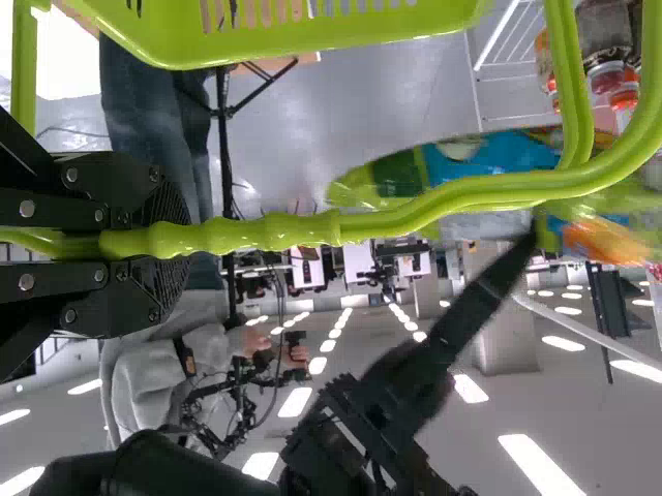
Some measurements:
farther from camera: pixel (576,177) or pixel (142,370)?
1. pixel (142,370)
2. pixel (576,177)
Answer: 1
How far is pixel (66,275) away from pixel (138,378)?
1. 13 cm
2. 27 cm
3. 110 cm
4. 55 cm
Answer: 3
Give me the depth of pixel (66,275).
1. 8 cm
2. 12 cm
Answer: 2
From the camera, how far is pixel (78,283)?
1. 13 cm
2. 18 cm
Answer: 1
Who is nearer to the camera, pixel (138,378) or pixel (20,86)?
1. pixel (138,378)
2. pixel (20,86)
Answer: 2
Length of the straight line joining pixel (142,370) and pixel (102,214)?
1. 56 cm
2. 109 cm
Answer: 2
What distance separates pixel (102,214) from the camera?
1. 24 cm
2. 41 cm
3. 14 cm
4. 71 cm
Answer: 3
